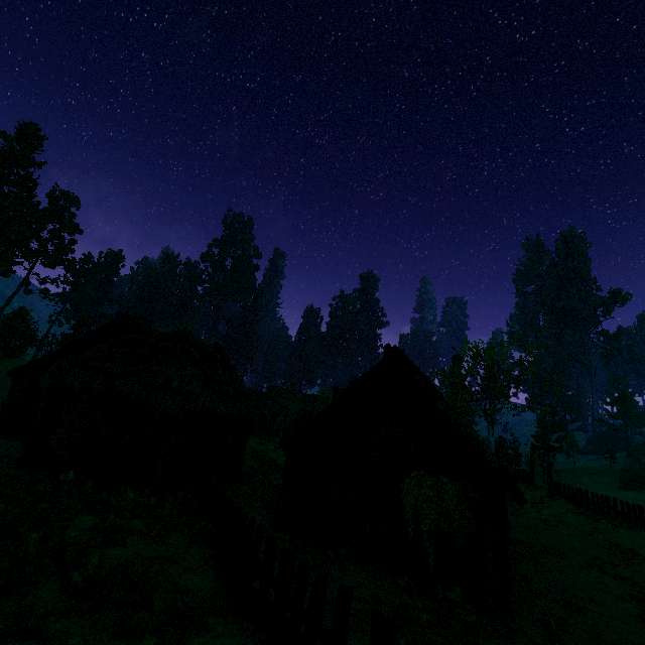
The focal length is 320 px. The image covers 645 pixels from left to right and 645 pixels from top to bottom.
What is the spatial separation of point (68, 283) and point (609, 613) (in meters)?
84.6

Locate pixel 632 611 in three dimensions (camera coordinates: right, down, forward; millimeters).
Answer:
(10871, 10128, 11312)

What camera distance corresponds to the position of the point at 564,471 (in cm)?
5519

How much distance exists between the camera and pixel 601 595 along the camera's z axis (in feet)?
40.3

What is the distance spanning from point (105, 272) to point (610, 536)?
90.8 metres

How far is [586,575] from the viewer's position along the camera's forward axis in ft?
46.4

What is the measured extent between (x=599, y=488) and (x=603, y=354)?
55.7 m

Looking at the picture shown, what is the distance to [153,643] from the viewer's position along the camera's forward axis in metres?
4.21

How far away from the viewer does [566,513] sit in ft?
71.7

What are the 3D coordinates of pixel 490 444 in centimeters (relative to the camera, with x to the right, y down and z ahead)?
(1932, 1410, 3712)

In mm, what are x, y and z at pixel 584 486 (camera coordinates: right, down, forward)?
(32792, 20535, 40438)

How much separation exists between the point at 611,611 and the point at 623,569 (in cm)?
616

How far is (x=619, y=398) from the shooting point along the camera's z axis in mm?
67125

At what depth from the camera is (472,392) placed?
3812 centimetres

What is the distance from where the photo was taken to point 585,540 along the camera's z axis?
710 inches

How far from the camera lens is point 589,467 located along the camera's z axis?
56.3 metres
